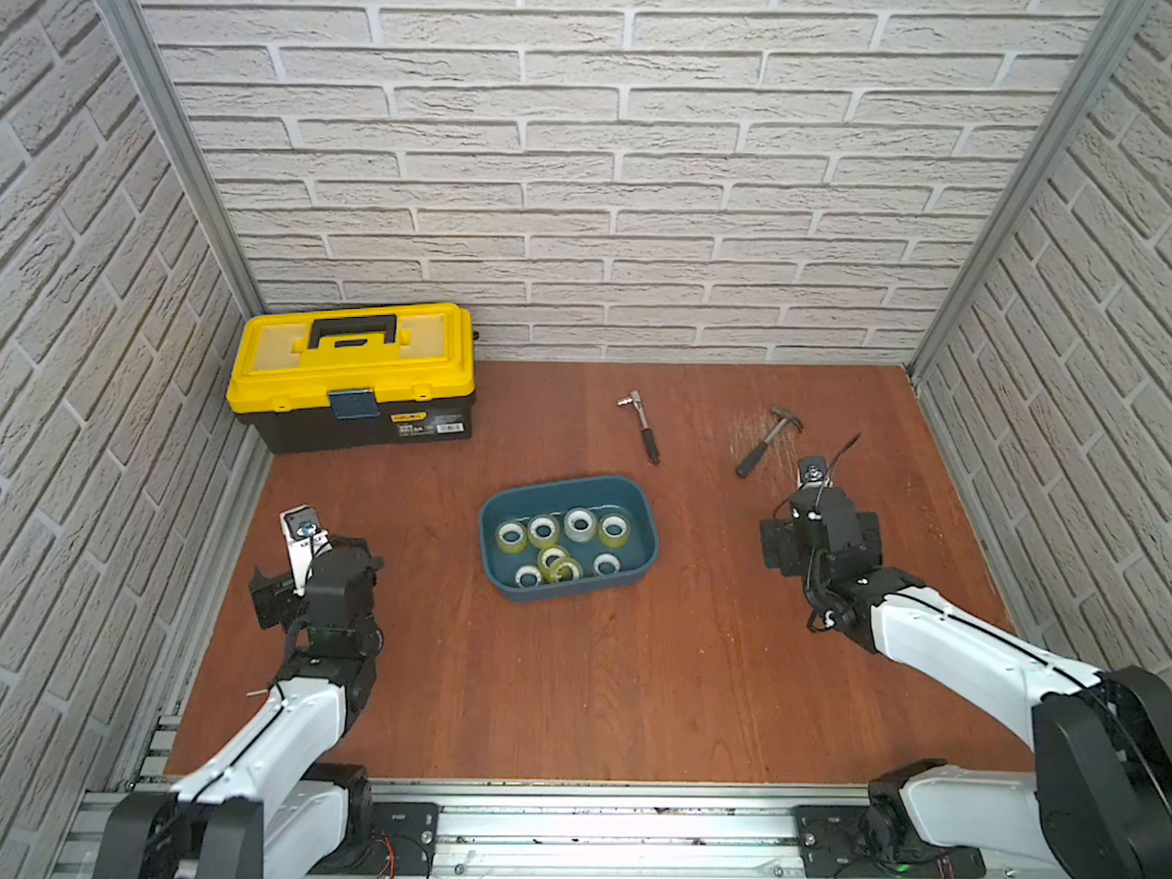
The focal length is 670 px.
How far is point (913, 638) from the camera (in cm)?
58.8
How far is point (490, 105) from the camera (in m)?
0.906
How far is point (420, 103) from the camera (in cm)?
90.7
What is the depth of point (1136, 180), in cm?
79.8
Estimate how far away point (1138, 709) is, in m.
0.464
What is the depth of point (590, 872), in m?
0.748
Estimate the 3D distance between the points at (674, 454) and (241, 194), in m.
0.782
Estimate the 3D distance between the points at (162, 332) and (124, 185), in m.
0.188
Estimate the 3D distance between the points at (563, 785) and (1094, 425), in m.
0.810
